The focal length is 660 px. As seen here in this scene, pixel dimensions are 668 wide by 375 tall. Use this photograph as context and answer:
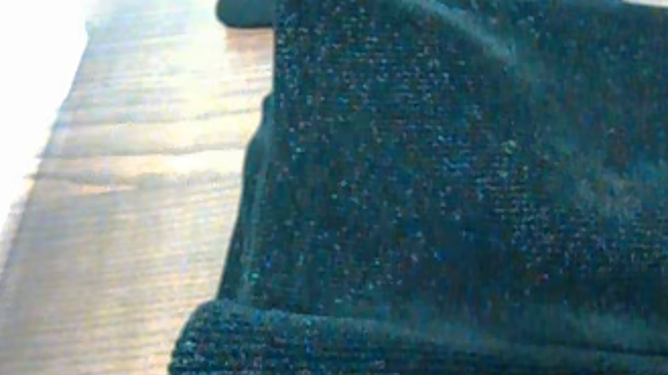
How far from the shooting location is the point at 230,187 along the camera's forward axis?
313mm

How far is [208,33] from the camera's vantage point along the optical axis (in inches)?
16.03

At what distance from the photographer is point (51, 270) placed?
28.9cm

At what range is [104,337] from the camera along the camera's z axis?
10.33 inches

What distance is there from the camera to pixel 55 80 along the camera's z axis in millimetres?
381

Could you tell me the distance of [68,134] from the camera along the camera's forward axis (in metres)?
0.352

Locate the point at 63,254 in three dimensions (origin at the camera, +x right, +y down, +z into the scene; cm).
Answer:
(-11.2, 2.9, 29.5)

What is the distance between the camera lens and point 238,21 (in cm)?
40.4

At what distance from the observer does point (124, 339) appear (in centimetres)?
26.0

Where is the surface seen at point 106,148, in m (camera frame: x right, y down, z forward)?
(-0.109, -0.018, 0.342)

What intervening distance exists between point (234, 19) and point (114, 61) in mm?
71

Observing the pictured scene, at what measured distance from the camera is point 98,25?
1.400ft

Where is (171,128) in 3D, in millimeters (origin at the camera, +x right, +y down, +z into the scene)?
(-80, -29, 349)

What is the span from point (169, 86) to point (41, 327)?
0.153m
